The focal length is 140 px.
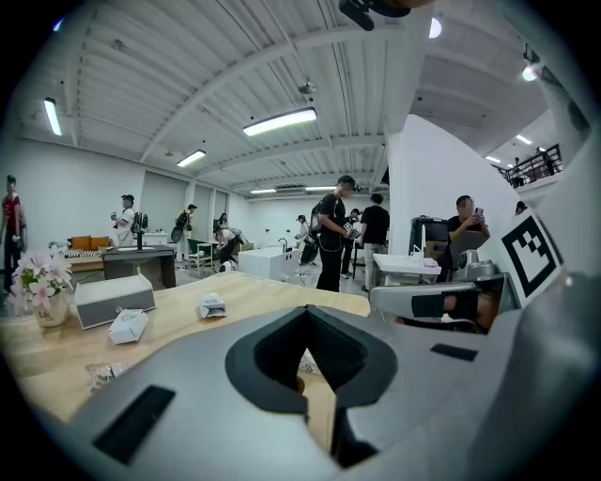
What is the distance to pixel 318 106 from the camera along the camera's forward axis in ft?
5.485

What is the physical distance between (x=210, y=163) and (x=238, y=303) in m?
4.556

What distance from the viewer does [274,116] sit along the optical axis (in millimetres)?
1604

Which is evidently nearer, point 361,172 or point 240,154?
point 240,154

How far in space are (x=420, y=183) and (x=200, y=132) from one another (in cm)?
423.8

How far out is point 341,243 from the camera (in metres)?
1.461

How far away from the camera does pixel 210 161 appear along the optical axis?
328.8cm

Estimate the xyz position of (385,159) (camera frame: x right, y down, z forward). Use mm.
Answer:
(1762, -1689, 2598)

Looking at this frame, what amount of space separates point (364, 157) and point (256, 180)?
3.476 m

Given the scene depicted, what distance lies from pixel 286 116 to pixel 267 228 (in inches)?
148.21

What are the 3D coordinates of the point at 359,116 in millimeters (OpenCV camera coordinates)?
(878, -1930, 1765)

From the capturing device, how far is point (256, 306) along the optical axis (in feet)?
1.436

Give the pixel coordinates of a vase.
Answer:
(53, 307)

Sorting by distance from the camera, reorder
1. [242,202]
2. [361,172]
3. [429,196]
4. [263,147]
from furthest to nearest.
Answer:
[242,202] → [361,172] → [263,147] → [429,196]

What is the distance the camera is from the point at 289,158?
3363mm

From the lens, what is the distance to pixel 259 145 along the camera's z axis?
2.761 meters

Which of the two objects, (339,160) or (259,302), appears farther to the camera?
(339,160)

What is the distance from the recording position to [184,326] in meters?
0.264
